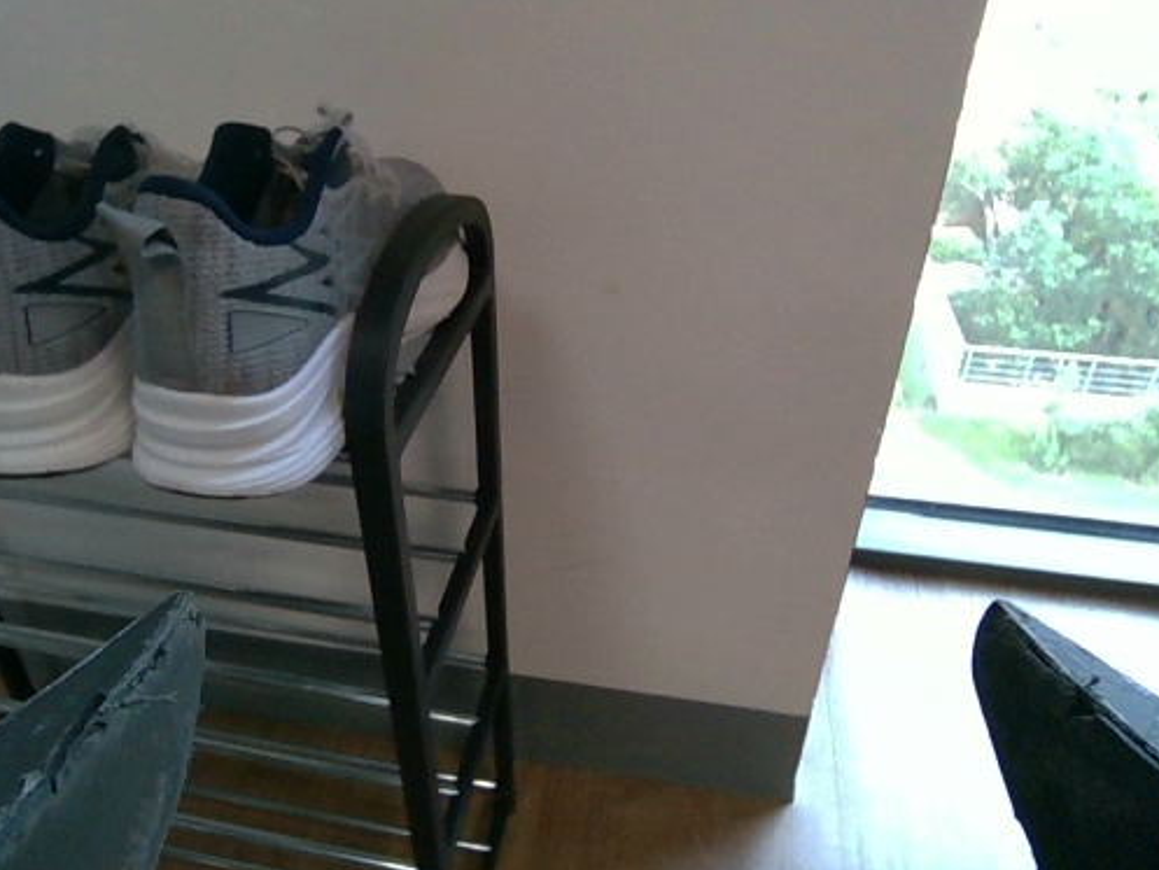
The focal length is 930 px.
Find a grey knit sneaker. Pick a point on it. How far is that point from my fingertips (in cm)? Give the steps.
Where the fingertips would meet: at (586, 625), depth ≈ 10.0 cm
Grey knit sneaker: at (250, 255), depth ≈ 32.6 cm
Forward = object depth − fingertip depth = 32.6 − 10.0 = 22.6 cm
Right of the fingertips ≈ -10.0 cm
Down from the fingertips ≈ -7.9 cm
Straight-line distance = √(forward² + right² + down²) = √(22.6² + (-10.0)² + (-7.9)²) = 25.9 cm
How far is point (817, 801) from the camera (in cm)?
81.9
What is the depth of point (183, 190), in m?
0.32
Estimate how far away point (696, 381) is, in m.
0.60
